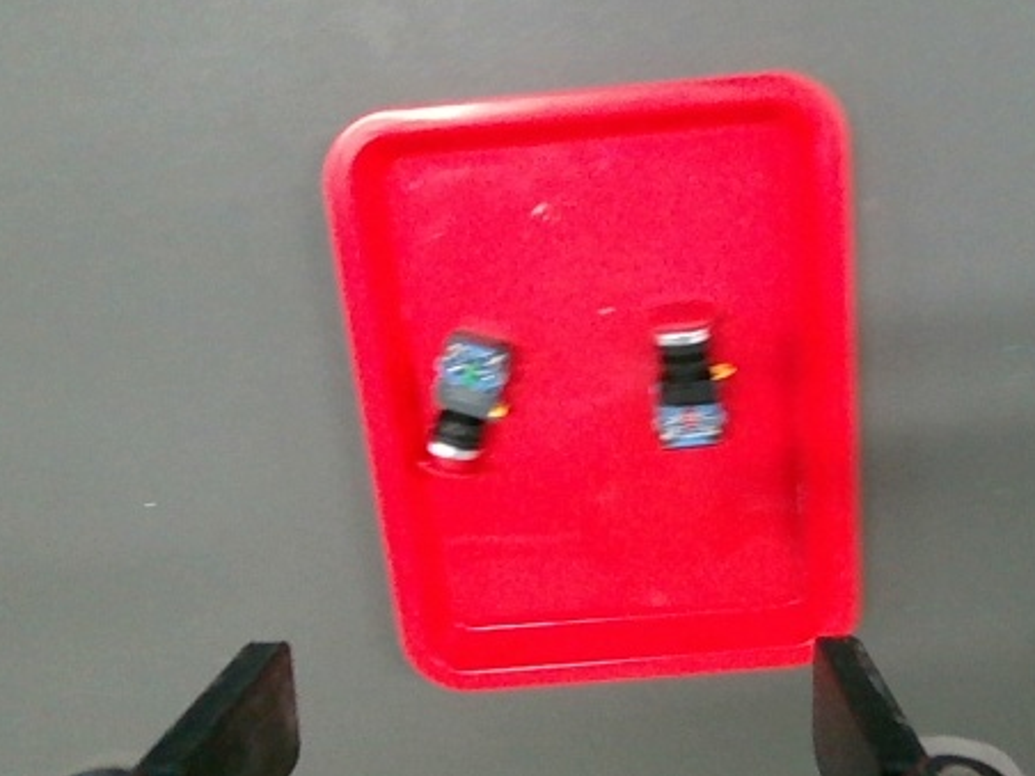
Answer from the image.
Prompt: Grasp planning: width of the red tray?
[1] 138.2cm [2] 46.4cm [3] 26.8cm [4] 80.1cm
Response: 3

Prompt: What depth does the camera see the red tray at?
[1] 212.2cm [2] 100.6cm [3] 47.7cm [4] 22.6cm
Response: 3

